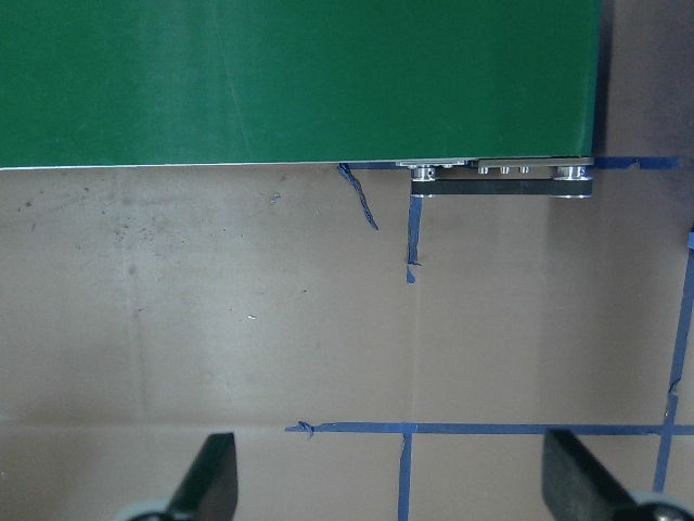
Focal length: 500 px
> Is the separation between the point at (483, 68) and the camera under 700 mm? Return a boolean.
true
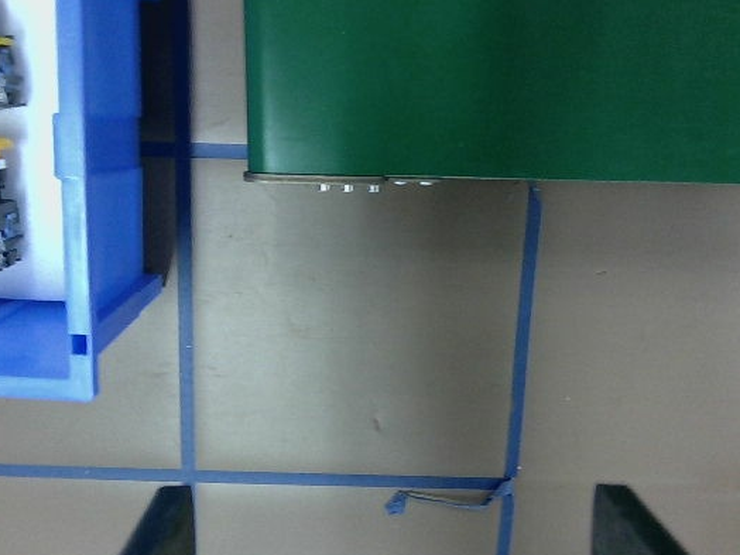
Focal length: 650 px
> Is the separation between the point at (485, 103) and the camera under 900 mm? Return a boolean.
true
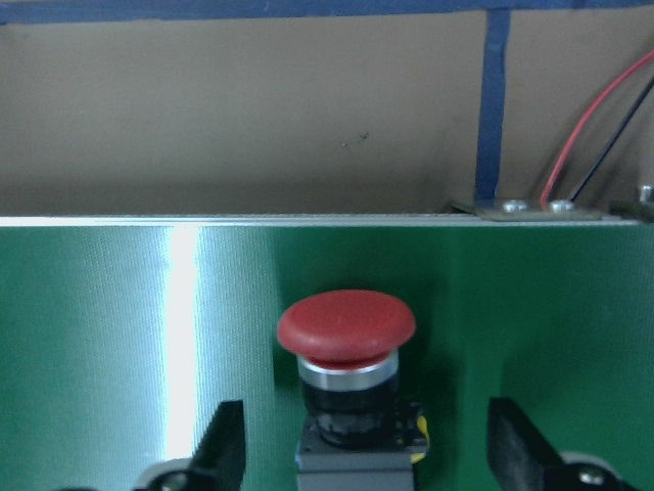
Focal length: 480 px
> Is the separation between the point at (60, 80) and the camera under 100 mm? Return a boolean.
false
